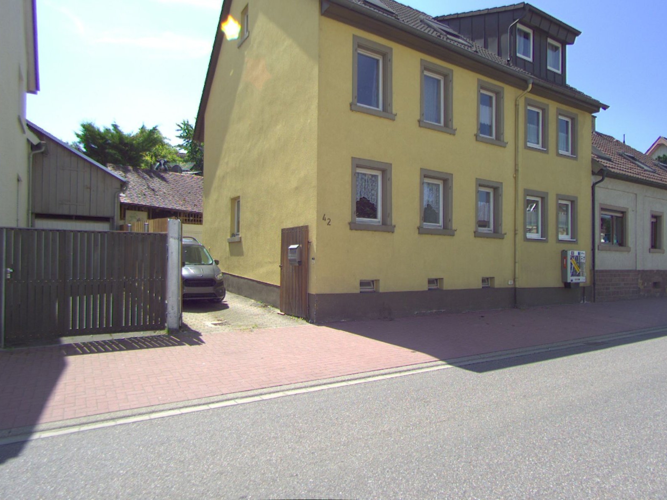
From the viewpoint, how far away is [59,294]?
21.1 feet

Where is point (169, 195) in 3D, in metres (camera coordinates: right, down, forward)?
(-7.77, -2.48, 19.04)

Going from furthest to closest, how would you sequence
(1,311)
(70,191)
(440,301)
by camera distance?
(70,191) → (440,301) → (1,311)

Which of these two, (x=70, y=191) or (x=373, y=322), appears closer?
(x=373, y=322)

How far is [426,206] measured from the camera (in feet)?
39.6

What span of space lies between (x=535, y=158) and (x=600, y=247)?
485cm

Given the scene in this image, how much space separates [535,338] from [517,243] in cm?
540

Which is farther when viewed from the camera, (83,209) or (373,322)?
(83,209)

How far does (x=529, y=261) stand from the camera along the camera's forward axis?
1347 cm

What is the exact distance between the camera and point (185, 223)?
19.4 meters

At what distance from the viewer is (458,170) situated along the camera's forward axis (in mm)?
11606

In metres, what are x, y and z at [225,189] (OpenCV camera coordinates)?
(-3.64, -1.95, 13.69)

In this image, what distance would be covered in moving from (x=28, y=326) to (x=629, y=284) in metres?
19.7

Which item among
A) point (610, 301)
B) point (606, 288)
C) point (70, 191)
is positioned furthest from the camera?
point (606, 288)

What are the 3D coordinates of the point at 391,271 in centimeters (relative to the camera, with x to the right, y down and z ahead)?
(141, 52, 1022)

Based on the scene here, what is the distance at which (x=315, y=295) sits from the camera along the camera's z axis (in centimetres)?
894

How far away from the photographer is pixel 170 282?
738cm

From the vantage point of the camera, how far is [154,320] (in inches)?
284

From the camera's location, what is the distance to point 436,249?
1108 cm

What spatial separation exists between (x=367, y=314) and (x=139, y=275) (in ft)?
16.7

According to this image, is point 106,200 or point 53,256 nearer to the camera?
point 53,256

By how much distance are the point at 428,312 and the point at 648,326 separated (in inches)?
200

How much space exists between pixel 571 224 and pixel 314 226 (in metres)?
10.4
